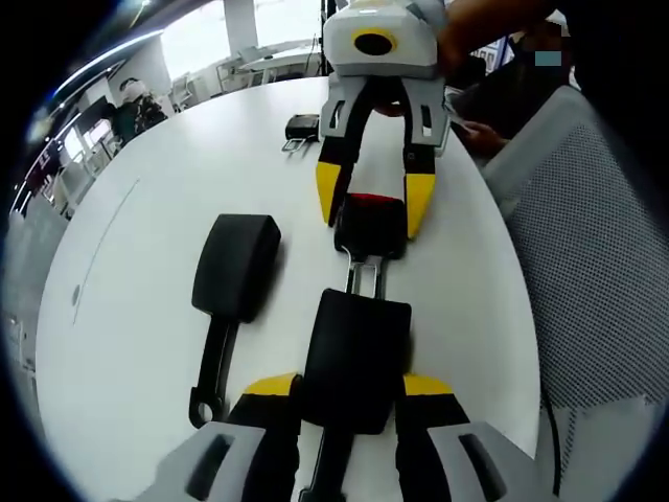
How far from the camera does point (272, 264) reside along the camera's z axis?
15.6 cm

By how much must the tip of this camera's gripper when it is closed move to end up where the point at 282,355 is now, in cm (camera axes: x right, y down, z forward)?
(-4.2, -0.4, 1.2)

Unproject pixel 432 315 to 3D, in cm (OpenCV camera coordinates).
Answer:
(5.9, 3.2, 13.8)

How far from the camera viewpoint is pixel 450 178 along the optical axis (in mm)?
206

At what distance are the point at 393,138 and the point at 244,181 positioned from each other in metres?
0.189

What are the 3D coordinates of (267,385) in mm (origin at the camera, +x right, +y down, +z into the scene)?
(-35, 53, 86)

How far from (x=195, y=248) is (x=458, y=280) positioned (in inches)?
8.74

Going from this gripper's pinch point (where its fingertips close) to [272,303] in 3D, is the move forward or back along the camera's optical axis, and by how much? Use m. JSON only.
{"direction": "forward", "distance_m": 0.028}

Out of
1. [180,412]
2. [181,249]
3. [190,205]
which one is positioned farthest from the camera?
[190,205]

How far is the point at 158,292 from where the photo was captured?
147 mm

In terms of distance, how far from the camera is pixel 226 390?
114 millimetres

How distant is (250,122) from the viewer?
0.952ft

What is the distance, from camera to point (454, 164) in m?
0.220

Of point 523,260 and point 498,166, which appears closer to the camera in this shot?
point 523,260

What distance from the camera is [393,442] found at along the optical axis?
3.92 inches

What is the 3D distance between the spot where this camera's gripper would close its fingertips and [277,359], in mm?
47

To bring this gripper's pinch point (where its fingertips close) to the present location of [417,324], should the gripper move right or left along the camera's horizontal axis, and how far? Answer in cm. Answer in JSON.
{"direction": "right", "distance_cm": 4.4}

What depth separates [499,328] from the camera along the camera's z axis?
130 millimetres

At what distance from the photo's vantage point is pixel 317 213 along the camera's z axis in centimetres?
18.1

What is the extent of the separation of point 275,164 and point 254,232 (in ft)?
0.405

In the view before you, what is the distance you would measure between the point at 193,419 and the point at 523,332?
0.819 feet

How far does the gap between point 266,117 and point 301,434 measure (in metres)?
0.415

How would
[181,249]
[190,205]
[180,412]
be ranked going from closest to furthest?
[180,412]
[181,249]
[190,205]

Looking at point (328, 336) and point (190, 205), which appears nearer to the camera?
point (328, 336)

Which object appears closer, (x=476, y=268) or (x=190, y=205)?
(x=476, y=268)

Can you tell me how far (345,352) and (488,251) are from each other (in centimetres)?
14.9

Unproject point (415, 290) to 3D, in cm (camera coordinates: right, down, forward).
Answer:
(4.9, 1.6, 14.7)
